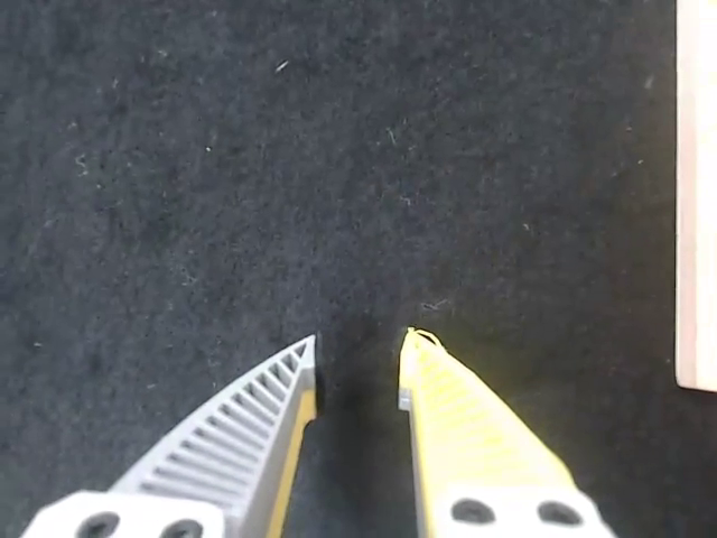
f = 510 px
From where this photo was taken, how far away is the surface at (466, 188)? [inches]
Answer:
5.6 in
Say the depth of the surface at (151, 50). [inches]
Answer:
6.0 in
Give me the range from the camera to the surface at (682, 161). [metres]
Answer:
0.137 m
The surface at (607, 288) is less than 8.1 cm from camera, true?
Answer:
No
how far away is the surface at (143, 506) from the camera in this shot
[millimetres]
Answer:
70 mm
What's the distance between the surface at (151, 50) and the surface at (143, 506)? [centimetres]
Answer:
12.9 cm
